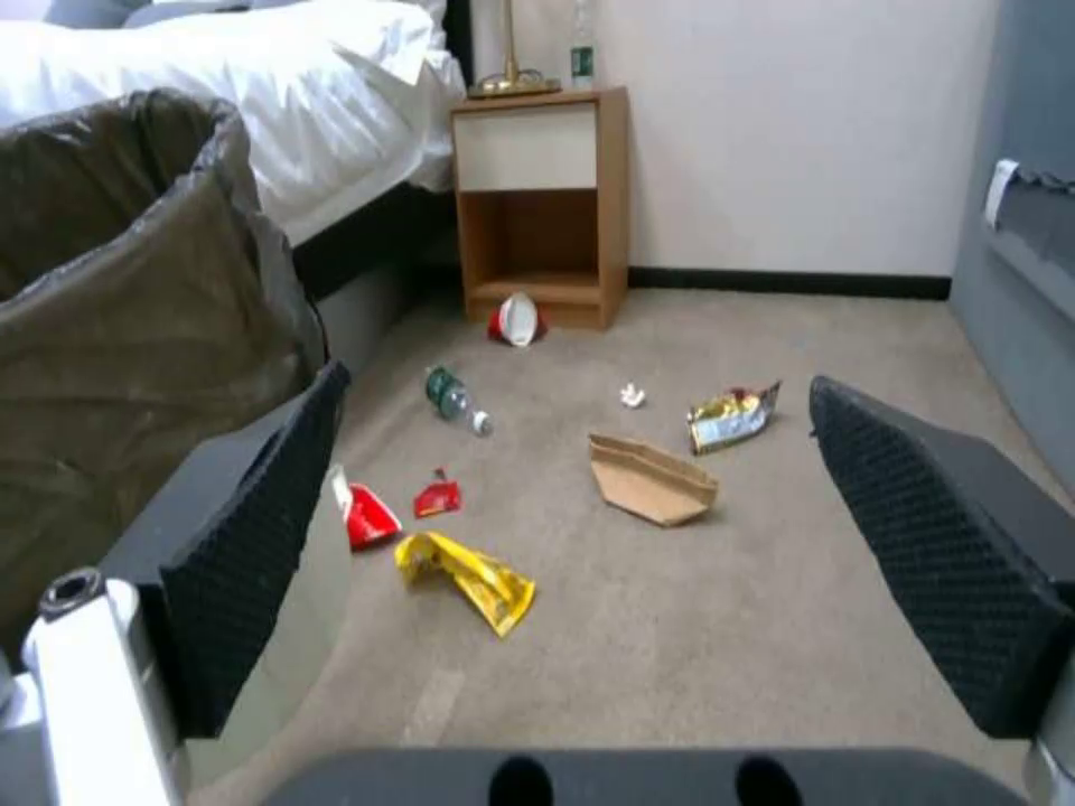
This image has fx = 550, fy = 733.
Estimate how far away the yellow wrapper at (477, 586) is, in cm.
68.2
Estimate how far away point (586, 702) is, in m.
0.565
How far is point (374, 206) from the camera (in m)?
1.171
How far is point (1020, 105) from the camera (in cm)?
103.9
